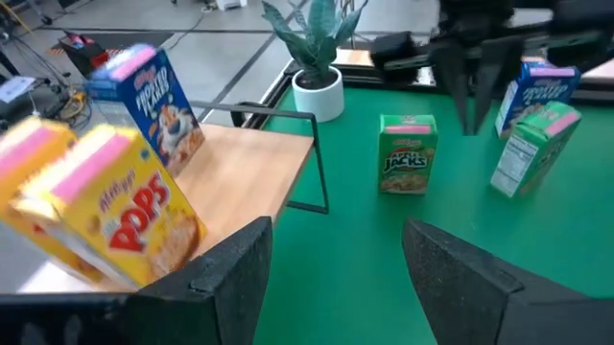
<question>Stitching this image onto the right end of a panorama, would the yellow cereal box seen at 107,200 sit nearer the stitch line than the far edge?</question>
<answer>Yes.</answer>
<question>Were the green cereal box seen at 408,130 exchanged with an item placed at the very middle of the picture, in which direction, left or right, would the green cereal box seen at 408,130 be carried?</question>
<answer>Left.</answer>
